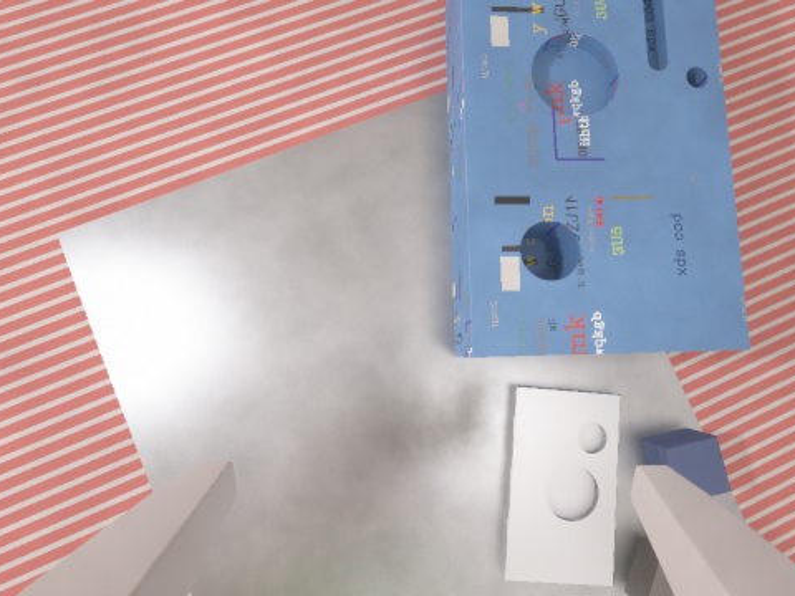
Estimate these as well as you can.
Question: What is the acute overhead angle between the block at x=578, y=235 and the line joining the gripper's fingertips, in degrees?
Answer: around 88 degrees

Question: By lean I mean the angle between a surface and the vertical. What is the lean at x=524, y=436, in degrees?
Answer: around 90 degrees

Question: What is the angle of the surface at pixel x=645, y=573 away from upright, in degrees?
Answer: around 0 degrees

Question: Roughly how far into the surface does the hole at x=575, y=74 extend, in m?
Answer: around 0.01 m

